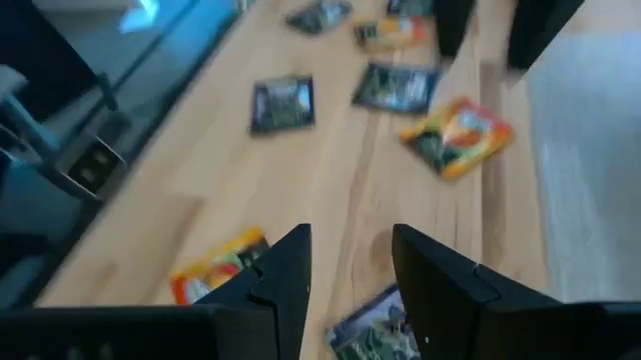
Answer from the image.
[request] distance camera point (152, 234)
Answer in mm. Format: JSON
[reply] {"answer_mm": 267}
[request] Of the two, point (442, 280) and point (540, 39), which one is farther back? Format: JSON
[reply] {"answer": "point (540, 39)"}
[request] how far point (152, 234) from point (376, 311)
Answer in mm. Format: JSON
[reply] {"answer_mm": 188}
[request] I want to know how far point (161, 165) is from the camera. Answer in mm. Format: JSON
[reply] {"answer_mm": 310}
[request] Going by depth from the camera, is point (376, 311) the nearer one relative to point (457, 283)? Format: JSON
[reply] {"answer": false}
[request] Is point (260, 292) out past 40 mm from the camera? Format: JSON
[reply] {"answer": true}
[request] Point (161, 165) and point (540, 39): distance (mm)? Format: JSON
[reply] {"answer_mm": 306}
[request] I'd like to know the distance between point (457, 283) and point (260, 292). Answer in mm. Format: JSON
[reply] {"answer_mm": 40}
